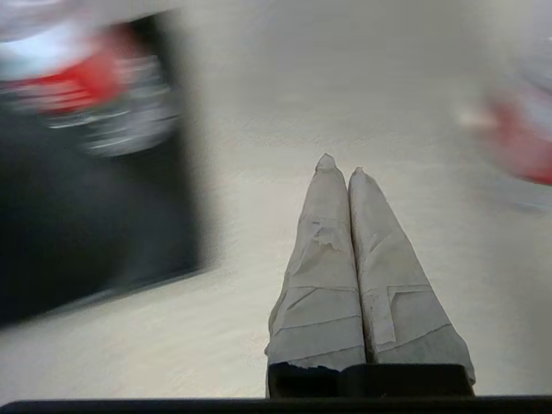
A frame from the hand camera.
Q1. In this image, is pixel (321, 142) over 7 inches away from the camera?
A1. Yes.

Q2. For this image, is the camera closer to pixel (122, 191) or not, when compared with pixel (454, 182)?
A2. No.

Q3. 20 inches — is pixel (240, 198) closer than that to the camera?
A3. Yes.

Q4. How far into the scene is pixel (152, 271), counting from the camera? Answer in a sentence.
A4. The camera sees pixel (152, 271) at a depth of 9.5 inches.

